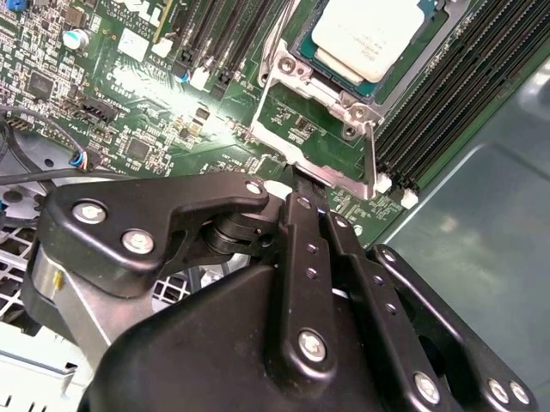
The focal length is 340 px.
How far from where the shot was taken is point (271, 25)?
16.6 cm

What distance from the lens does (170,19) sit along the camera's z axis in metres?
0.143

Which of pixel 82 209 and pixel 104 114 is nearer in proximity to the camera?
pixel 82 209

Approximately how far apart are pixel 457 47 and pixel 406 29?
0.105 feet

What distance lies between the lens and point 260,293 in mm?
79

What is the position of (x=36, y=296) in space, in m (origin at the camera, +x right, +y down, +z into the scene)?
(-0.053, 0.021, 0.076)

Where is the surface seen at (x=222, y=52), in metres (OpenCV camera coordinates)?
(-0.026, -0.076, 0.171)

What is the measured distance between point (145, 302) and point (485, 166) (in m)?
0.184

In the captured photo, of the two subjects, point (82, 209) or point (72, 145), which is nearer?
point (82, 209)

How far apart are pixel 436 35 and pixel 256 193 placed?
13.0 cm

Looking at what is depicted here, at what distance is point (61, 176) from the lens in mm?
194

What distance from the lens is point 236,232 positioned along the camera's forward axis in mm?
114

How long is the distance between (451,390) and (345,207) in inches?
5.67

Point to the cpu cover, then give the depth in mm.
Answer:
[307,164], 159 mm

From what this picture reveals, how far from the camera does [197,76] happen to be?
163 mm

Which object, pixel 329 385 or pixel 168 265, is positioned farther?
pixel 168 265

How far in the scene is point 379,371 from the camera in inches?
2.78

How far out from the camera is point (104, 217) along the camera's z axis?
71 millimetres
